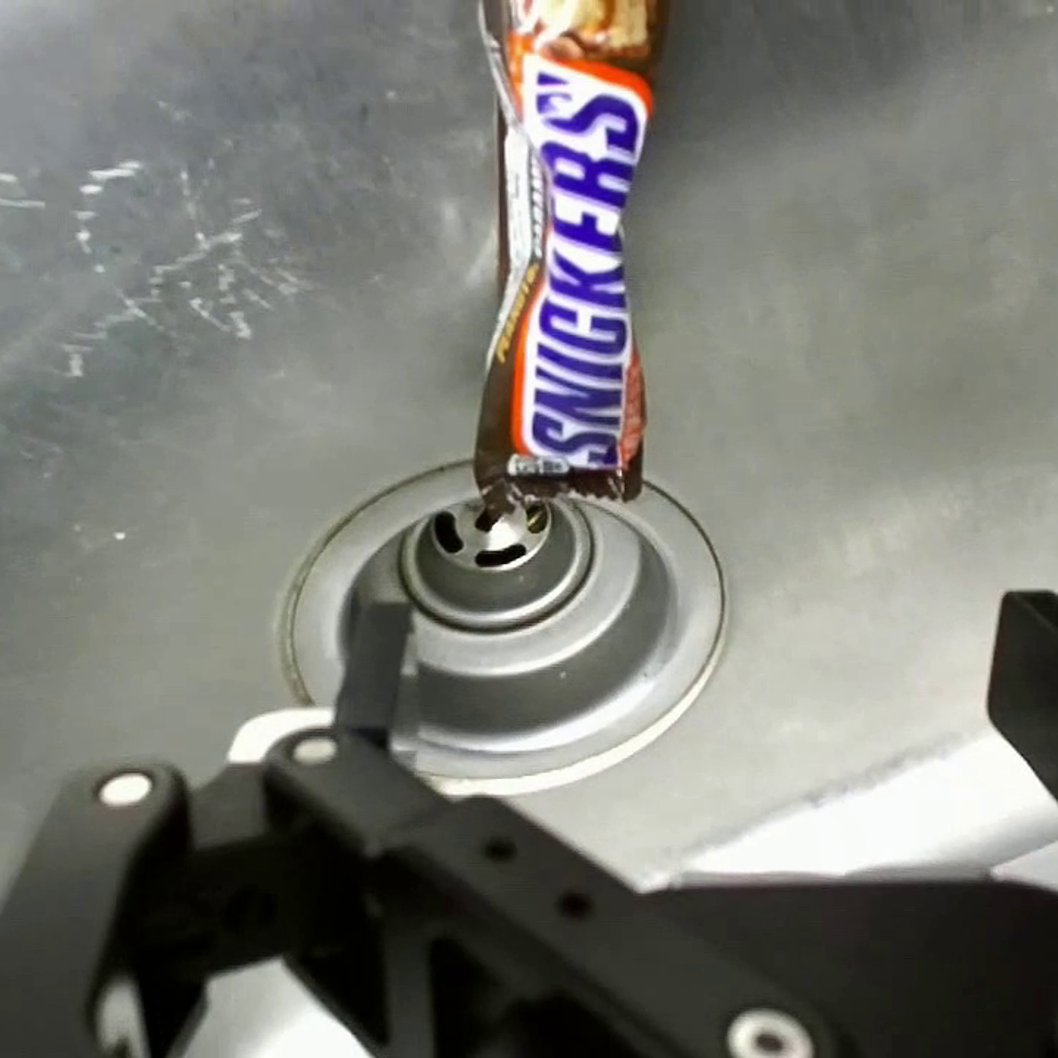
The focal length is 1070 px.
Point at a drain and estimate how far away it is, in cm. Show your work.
Location: (560, 592)
Endpoints: (288, 607), (713, 656)
Apparent size = sqrt((713 - 288)**2 + (656 - 607)**2) = 428 px
Actual size ~ 11.5 cm
Depth = focal length * actual size / apparent size = 1070 * 11.5 / 428 = 28.8 cm
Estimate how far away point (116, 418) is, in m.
0.222
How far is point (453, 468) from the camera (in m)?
0.246
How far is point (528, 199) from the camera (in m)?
0.188
